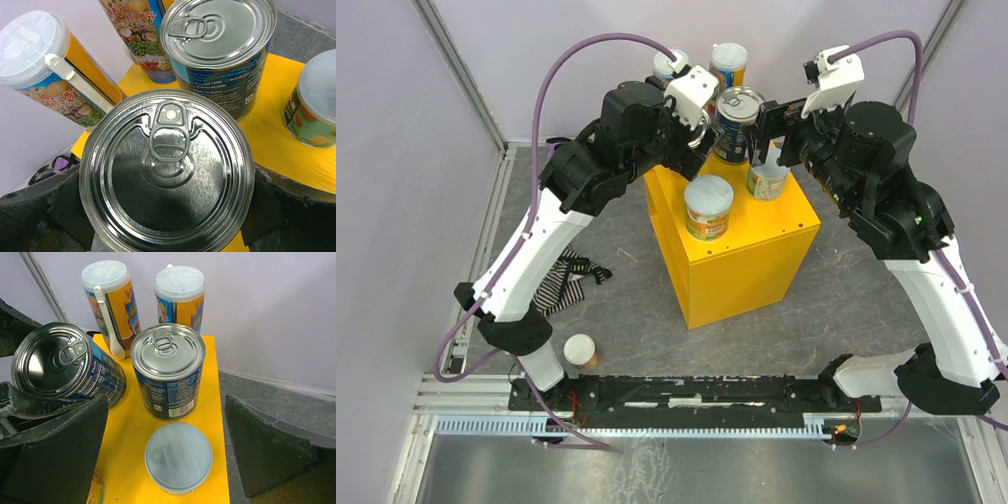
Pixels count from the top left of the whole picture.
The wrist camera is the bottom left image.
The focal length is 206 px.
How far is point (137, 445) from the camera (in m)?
0.281
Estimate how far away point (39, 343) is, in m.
0.205
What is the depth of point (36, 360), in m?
0.202
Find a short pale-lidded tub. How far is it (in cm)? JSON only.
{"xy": [179, 458], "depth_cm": 20.3}
